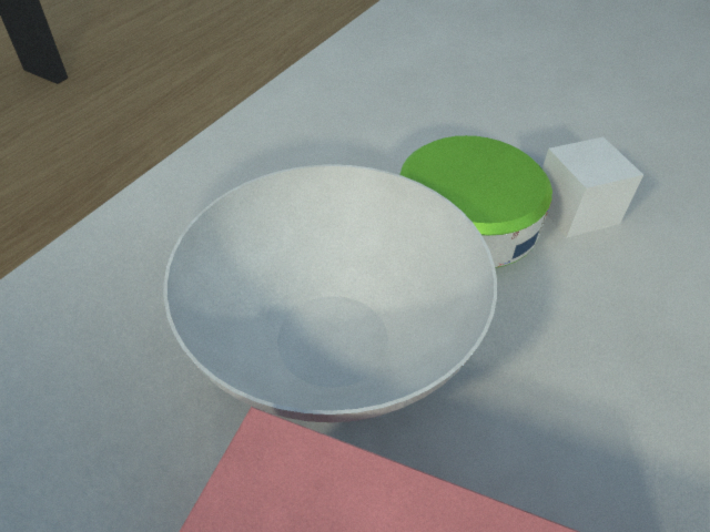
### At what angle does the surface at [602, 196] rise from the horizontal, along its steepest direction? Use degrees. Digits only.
90

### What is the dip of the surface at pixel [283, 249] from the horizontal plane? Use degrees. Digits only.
46

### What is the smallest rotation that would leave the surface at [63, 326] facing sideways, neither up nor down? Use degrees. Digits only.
90

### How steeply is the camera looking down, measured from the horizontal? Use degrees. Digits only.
47

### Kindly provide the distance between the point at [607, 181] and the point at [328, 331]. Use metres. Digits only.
0.173

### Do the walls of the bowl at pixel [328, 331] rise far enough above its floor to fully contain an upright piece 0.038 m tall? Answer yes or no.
Yes

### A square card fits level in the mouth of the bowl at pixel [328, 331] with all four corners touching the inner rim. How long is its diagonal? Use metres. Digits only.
0.137

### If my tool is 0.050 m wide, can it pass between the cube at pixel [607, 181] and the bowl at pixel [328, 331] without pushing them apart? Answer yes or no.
Yes

